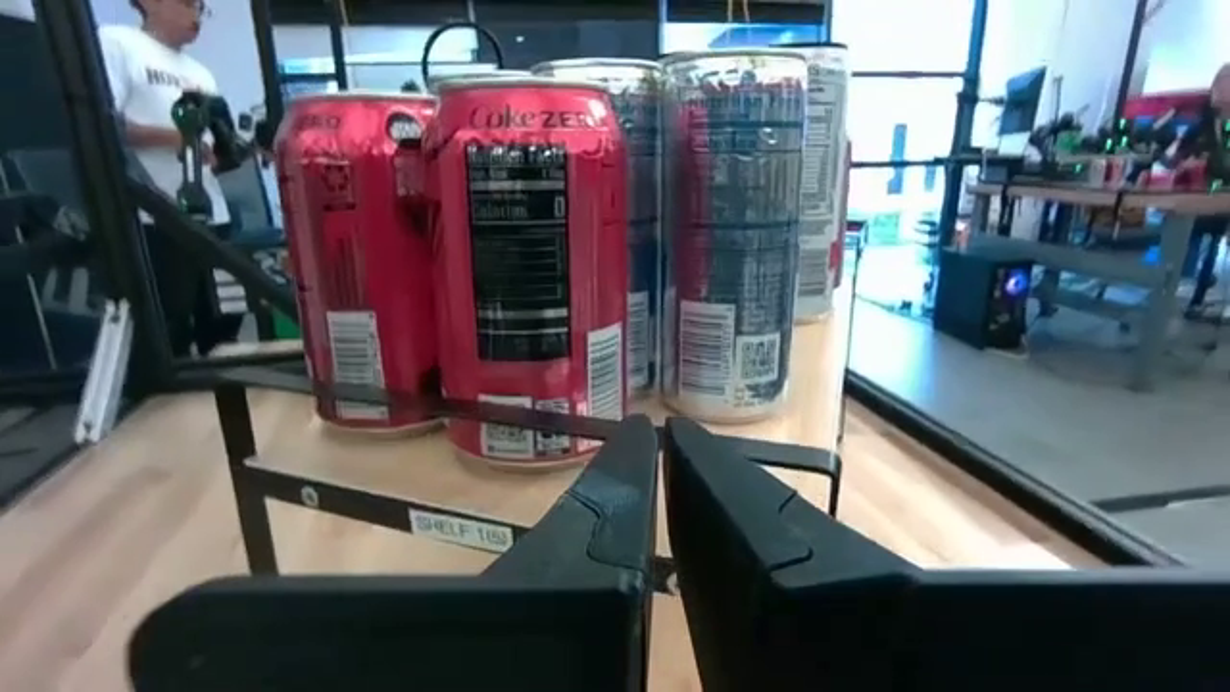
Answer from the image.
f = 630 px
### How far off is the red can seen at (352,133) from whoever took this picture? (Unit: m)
0.200 metres

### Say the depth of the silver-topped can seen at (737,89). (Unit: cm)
21.4 centimetres

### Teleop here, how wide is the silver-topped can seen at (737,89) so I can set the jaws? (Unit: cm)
5.0 centimetres

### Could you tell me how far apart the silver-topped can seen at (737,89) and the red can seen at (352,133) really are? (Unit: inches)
5.1 inches

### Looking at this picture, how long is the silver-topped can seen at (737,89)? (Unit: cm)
13.6 centimetres

